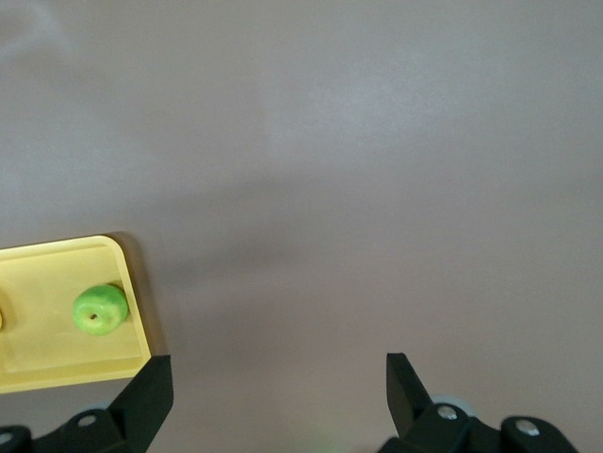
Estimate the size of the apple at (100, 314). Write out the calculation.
True size ≈ 7.9 cm
Opposite edges: (94, 286), (105, 333)
Size in pixels = √((105 - 94)² + (333 - 286)²) = 48 px
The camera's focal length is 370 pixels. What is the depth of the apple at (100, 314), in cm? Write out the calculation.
Distance = focal length × true size / size in pixels = 370 × 7.9 / 48 = 60.9 cm
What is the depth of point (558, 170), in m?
0.58
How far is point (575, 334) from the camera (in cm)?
64.5
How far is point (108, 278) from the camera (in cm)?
63.7
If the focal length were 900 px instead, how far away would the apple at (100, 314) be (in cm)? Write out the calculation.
Distance = focal length × true size / size in pixels = 900 × 7.9 / 48 = 148.1 cm
